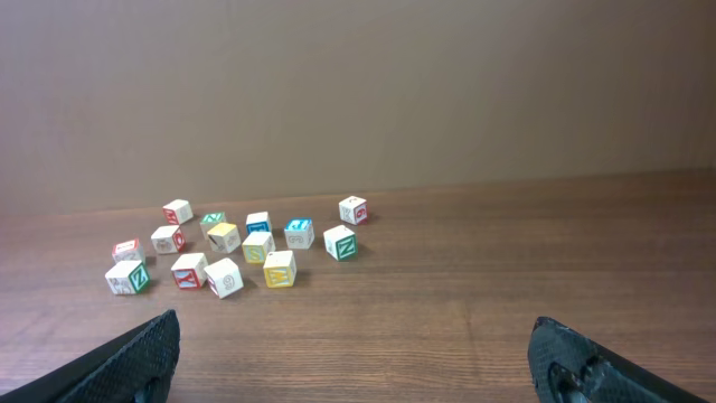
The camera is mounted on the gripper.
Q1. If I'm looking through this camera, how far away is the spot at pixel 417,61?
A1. 54.4 centimetres

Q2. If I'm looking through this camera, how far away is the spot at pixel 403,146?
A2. 60.4 centimetres

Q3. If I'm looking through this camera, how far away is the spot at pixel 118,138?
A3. 63.2 centimetres

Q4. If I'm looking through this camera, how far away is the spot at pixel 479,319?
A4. 34.4 centimetres

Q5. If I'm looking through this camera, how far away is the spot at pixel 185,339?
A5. 36.0 centimetres

